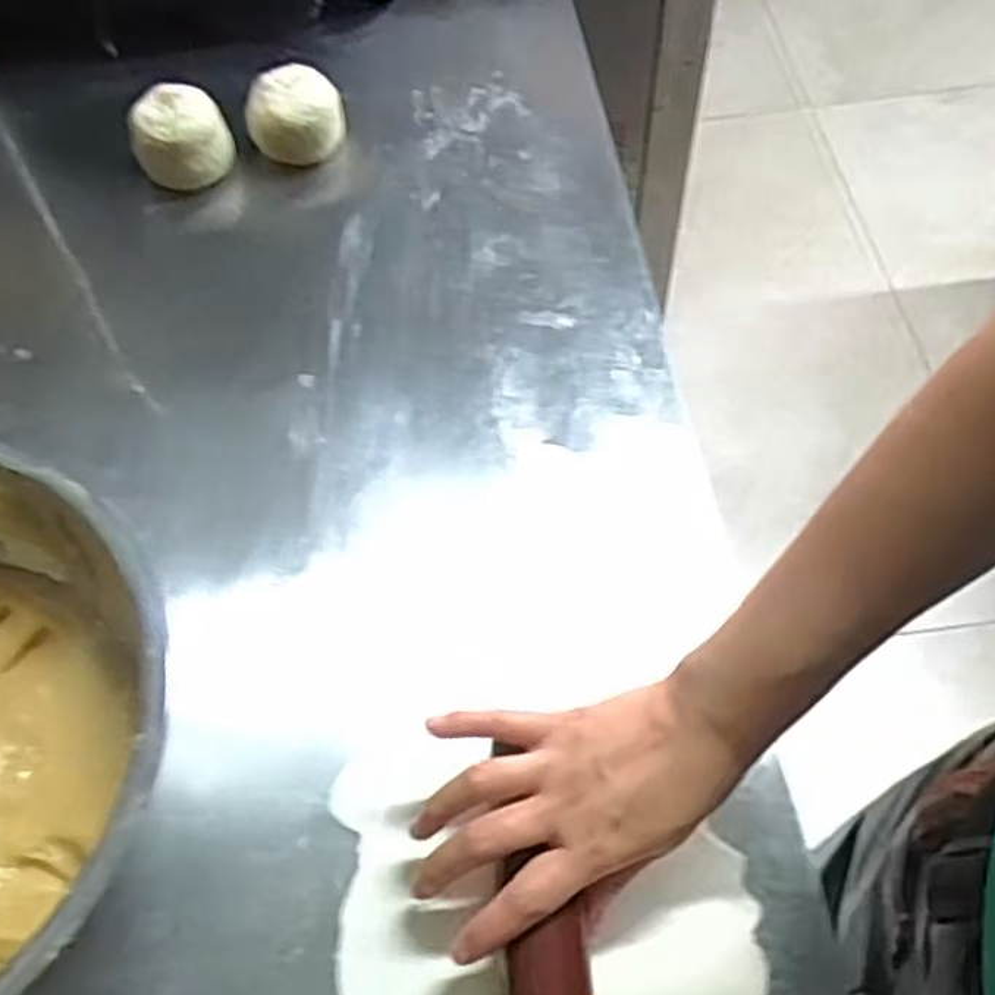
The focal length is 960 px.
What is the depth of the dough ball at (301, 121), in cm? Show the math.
Opposite edges: (295, 62), (295, 167)
Actual size ≈ 7.9 cm
Size in pixels = 167 - 62 = 105 px
Distance from the camera = focal length × actual size / size in pixels = 960 × 7.9 / 105 = 72.2 cm
